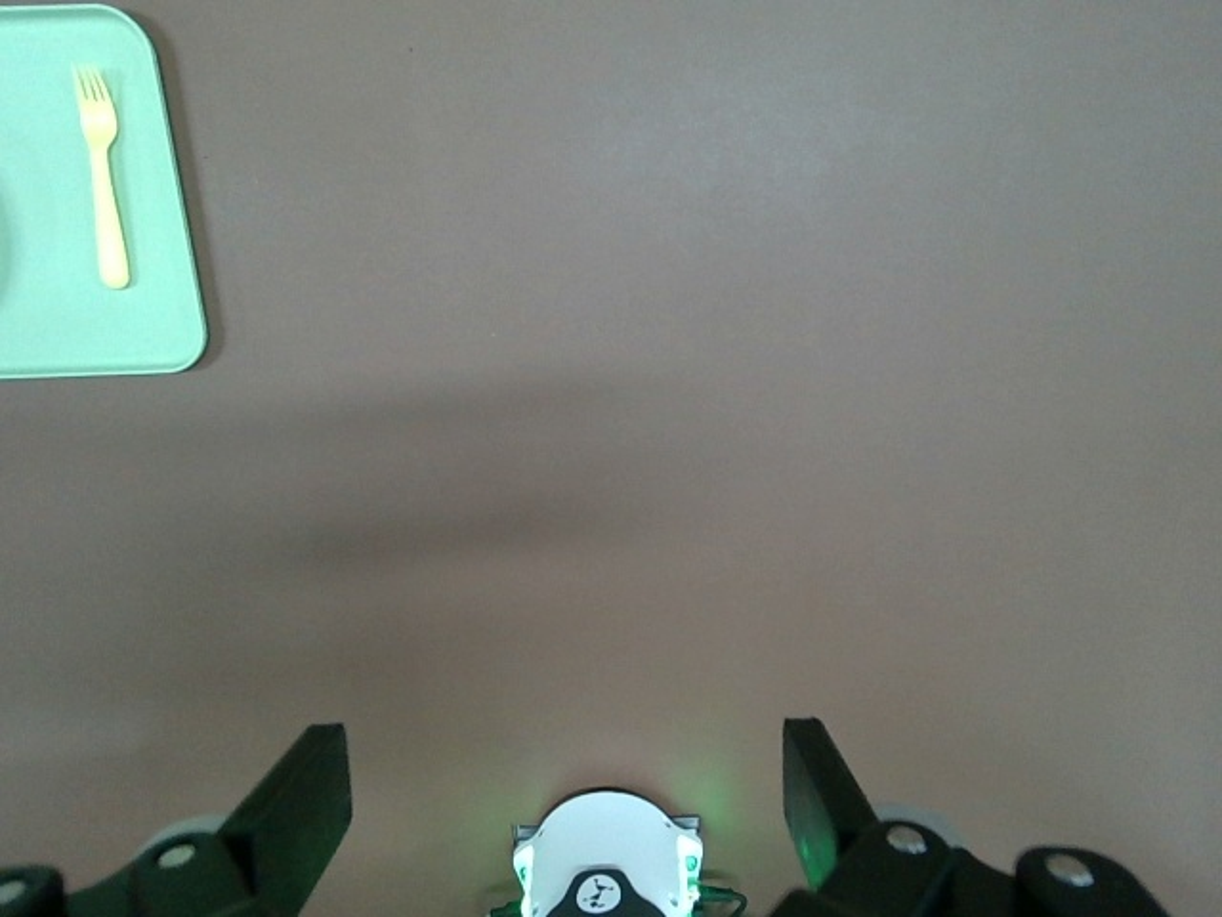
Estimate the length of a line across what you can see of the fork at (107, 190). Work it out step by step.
Actual size ≈ 15.9 cm
Endpoints: (91, 67), (120, 287)
Size in pixels = √((120 − 91)² + (287 − 67)²) = 222 px
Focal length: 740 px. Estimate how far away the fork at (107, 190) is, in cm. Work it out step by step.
Distance = focal length × actual size ÷ size in pixels = 740 × 15.9 ÷ 222 = 53.0 cm
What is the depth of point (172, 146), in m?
0.558
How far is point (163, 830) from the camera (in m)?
0.740
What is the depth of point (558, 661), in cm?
67.8
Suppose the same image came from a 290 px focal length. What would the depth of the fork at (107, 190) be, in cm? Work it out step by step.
Distance = focal length × actual size ÷ size in pixels = 290 × 15.9 ÷ 222 = 20.8 cm
